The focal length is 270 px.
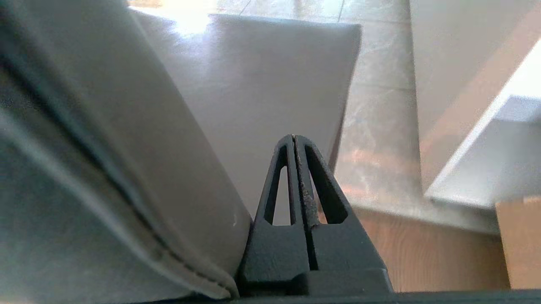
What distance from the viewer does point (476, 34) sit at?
597 millimetres

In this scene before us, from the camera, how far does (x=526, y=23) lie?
42.1cm

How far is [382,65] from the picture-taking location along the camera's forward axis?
4.273 feet

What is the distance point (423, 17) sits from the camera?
48.21 inches

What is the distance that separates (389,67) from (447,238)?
0.84 meters

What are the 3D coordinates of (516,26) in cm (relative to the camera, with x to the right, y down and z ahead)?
(40.4, -20.9, 44.7)

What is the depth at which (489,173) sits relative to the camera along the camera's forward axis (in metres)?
0.74

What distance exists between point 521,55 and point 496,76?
0.206 feet

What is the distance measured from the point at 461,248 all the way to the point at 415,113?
0.54 meters

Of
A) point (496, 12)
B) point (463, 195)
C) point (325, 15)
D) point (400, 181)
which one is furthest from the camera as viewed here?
point (325, 15)

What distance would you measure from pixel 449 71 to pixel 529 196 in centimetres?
38.0

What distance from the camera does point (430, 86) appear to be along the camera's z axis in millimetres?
899

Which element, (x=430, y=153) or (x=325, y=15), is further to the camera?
(x=325, y=15)

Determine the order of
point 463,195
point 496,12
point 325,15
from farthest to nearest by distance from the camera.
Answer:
point 325,15
point 463,195
point 496,12

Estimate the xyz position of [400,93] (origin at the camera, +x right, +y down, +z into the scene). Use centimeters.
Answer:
(54.8, -25.5, 116.1)

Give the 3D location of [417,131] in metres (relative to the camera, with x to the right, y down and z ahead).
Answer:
(0.542, -0.077, 1.012)

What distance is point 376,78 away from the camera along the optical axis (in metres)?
1.24

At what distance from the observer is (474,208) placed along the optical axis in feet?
2.61

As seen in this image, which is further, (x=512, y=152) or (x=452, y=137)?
(x=512, y=152)

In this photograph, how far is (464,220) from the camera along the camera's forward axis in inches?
30.73

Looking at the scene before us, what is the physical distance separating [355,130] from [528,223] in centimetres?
56.2

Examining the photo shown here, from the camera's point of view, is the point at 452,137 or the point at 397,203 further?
the point at 397,203

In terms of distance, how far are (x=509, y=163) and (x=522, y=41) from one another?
1.576 ft
